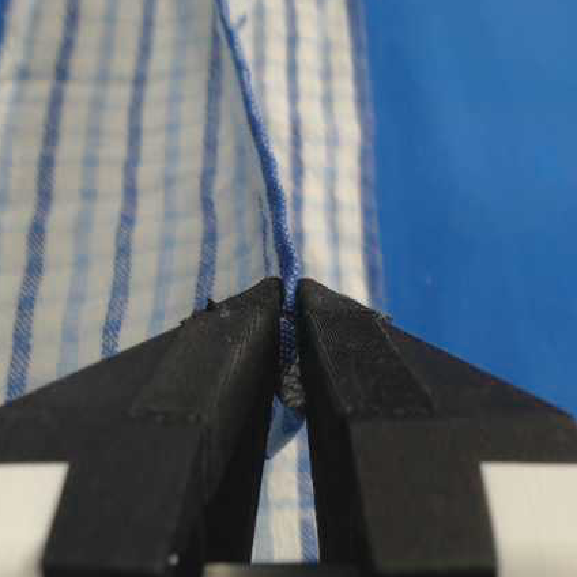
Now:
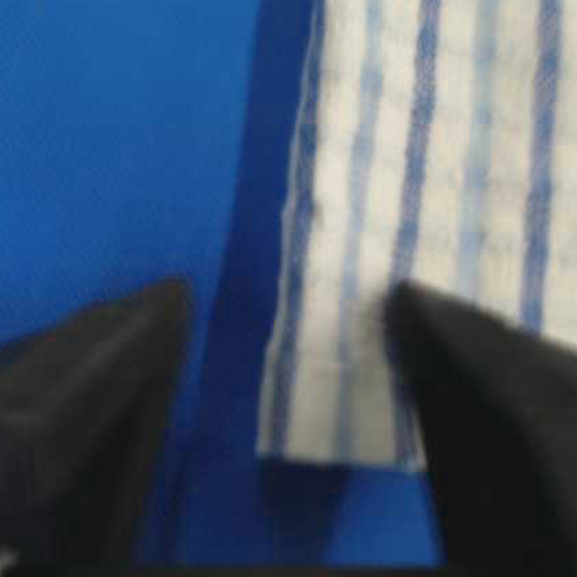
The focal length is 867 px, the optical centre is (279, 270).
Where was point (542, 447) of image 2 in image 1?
on the gripper
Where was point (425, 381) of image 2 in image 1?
on the gripper
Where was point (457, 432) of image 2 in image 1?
on the gripper
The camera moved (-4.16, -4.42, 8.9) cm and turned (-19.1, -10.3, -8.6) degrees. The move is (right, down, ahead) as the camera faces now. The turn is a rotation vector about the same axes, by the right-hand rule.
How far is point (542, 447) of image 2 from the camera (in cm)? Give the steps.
Same point in image 1: it moves with the camera, so can't triangulate
Depth: about 8.9 cm
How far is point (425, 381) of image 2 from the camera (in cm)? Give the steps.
Same point in image 1: it moves with the camera, so can't triangulate
Depth: about 13.8 cm
